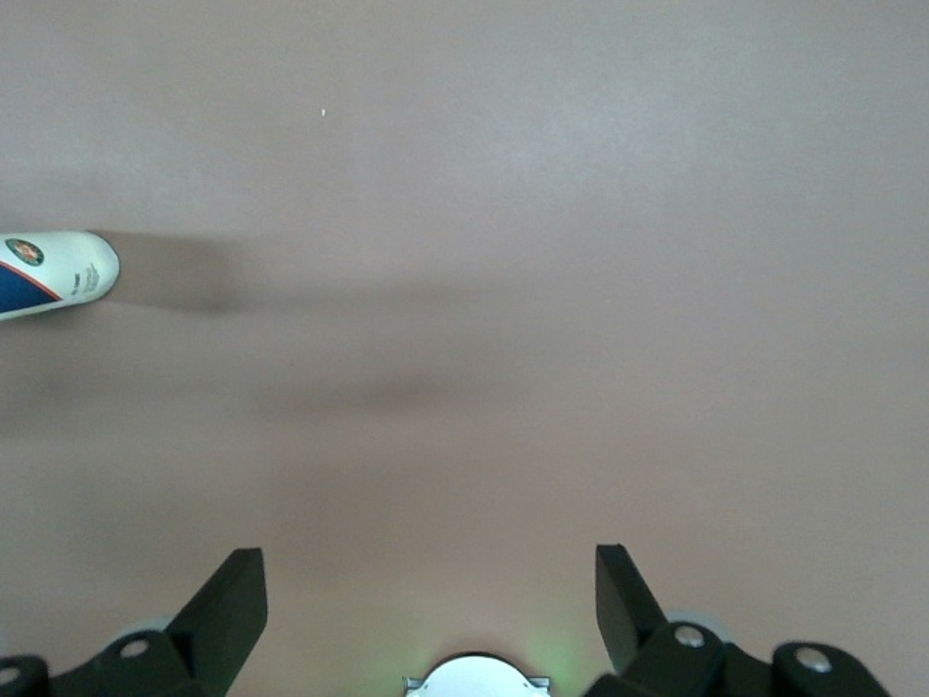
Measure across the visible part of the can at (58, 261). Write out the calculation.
Real size ≈ 7.2 cm
Opposite edges: (57, 231), (60, 306)
Apparent size = √((60 - 57)² + (306 - 231)²) = 75 px
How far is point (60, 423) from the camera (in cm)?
63.6
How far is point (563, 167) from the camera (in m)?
0.549
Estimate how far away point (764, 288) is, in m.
0.571
